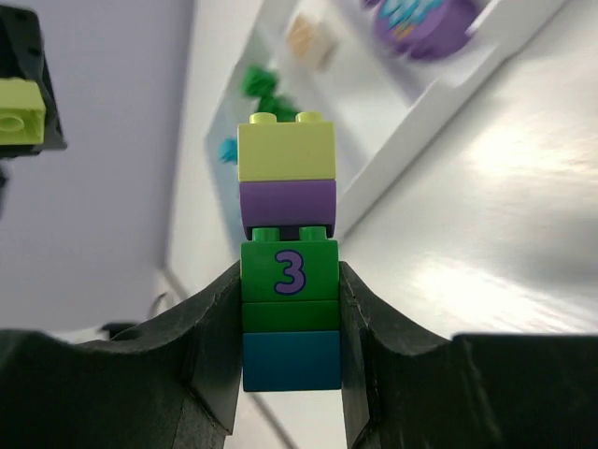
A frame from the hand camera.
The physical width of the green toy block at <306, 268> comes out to 19 mm.
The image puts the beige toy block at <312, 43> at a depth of 336 mm.
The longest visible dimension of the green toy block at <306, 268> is 32 mm.
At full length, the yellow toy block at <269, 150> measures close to 31 mm.
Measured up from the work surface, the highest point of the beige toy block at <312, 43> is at 27 mm.
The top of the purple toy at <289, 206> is 164 mm above the work surface.
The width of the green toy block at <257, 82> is 36 mm.
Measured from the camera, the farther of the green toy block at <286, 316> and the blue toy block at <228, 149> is the blue toy block.
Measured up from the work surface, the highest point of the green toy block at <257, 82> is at 36 mm.
